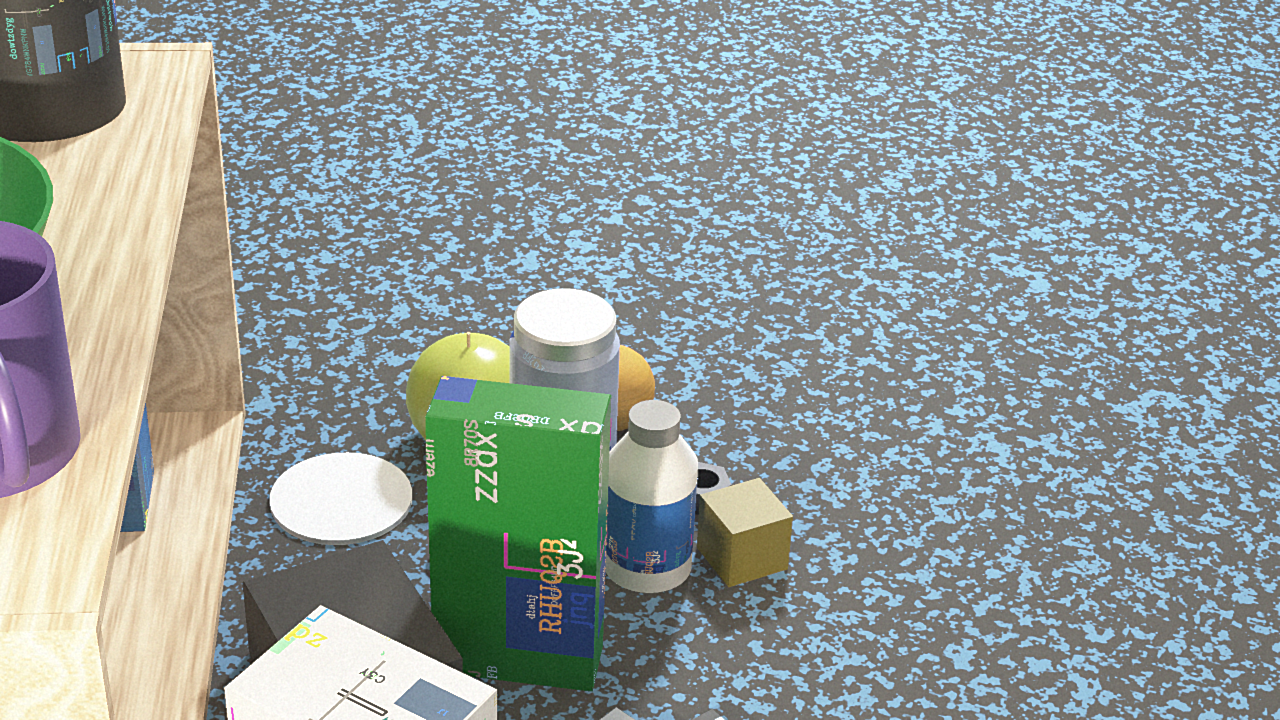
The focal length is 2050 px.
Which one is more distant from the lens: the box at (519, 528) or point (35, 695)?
The box at (519, 528)

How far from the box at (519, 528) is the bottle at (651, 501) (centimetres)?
11.8 cm

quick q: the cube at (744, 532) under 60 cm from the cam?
No

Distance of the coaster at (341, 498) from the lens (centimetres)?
129.2 cm

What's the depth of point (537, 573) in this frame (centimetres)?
111.7 cm

